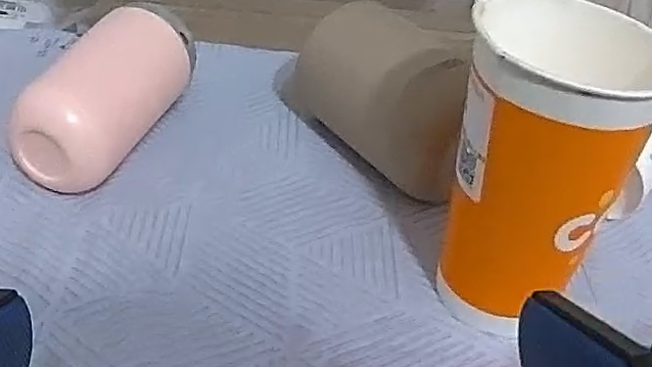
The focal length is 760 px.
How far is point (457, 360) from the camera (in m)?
0.307
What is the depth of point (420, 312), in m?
0.330
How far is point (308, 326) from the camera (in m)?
0.317
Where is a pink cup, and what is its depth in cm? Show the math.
Location: (99, 113)
Opposite edges: (59, 55), (143, 139)
Apparent span = sqrt((143 - 59)^2 + (139 - 55)^2) = 119 px
Physical span: about 6.1 cm
Distance from the camera = focal length * physical span / apparent span = 760 * 6.1 / 119 = 39.0 cm
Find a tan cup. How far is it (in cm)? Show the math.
Location: (380, 106)
Opposite edges: (359, 159), (407, 12)
Apparent span = sqrt((407 - 359)^2 + (159 - 12)^2) = 155 px
Physical span: about 8.5 cm
Distance from the camera = focal length * physical span / apparent span = 760 * 8.5 / 155 = 41.7 cm
